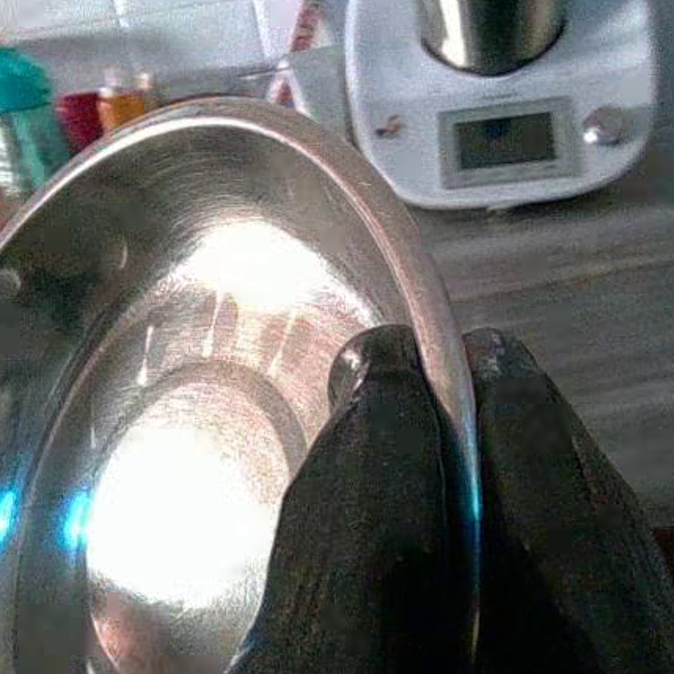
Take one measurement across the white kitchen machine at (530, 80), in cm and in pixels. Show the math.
Actual size ≈ 29.0 cm
Edges: (347, 80), (657, 80)
Apparent size = 657 - 347 = 310 px
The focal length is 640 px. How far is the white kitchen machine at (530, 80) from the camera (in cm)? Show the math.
Distance from the camera = focal length × actual size / apparent size = 640 × 29.0 / 310 = 59.9 cm
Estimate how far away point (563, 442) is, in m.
0.067
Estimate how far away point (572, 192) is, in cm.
55.9
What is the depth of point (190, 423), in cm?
14.9
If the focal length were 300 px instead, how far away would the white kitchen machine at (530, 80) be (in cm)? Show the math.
Distance from the camera = focal length × actual size / apparent size = 300 × 29.0 / 310 = 28.1 cm
